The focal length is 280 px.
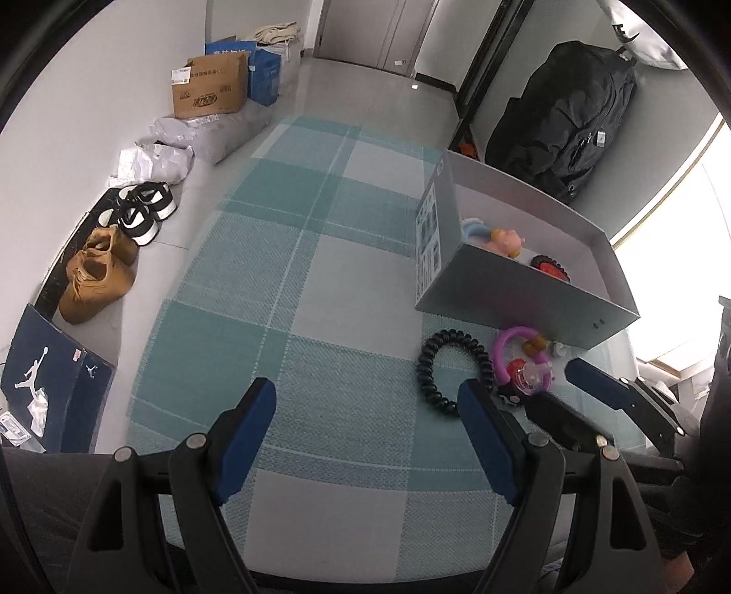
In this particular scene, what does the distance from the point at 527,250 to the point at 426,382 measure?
17.6 centimetres

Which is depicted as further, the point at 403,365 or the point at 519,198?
the point at 519,198

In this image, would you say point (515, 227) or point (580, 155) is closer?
point (515, 227)

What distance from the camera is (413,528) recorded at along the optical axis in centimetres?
11.1

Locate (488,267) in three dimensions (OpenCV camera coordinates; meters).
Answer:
(0.062, -0.022, 0.130)

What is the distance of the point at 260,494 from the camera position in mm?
105

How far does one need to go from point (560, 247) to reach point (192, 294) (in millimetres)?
305

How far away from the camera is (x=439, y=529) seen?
0.112m

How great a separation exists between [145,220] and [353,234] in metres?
0.695

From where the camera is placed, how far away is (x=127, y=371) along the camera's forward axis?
45.3 centimetres

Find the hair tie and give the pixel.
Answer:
(452, 370)

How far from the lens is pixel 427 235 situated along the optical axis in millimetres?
178

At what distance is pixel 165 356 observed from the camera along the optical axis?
0.122m

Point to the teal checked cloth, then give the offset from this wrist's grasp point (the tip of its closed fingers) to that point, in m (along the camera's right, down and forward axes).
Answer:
[297,283], offset (-0.039, -0.051, 0.032)

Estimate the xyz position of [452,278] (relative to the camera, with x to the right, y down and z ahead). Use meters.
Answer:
(0.046, -0.017, 0.141)

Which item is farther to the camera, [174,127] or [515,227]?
[174,127]

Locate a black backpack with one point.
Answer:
[562,114]

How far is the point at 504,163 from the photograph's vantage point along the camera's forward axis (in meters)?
0.490

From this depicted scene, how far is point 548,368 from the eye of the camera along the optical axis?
6.56 inches

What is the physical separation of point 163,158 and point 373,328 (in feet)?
3.135
